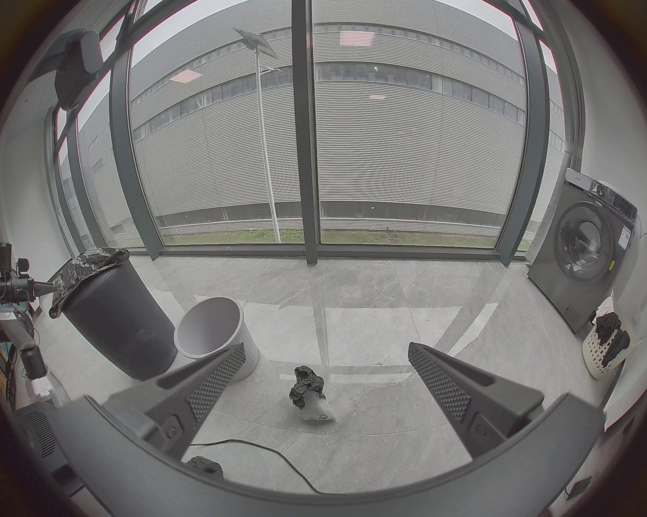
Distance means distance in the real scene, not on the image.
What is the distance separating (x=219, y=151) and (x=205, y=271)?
2.530 feet

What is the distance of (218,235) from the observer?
118.5 cm

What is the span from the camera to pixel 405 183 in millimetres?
881

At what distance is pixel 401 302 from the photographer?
2.579 feet

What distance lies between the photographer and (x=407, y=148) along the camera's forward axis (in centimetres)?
76.9

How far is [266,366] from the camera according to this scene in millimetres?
562

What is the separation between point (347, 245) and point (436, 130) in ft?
2.843

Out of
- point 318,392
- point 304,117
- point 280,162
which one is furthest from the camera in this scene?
point 280,162

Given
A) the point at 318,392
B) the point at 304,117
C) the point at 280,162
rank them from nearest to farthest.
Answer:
1. the point at 318,392
2. the point at 304,117
3. the point at 280,162

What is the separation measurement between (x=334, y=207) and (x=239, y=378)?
3.110ft

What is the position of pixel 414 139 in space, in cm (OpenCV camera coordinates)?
(48.2, -63.0, 73.4)

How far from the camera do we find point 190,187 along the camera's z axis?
0.969 m

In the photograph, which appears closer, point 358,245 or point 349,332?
point 349,332

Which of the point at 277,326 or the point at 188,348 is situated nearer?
the point at 188,348

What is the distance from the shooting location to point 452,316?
68.4cm

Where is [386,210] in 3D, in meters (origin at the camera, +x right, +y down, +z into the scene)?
(0.382, -0.293, 0.988)

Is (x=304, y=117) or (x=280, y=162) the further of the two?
(x=280, y=162)

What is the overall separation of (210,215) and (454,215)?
65.57 inches

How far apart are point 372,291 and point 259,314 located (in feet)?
1.839

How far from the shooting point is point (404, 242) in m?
1.107

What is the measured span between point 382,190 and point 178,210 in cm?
145.3

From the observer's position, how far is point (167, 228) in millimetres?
1165

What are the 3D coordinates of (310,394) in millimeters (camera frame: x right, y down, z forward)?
(-33, 366, 399)
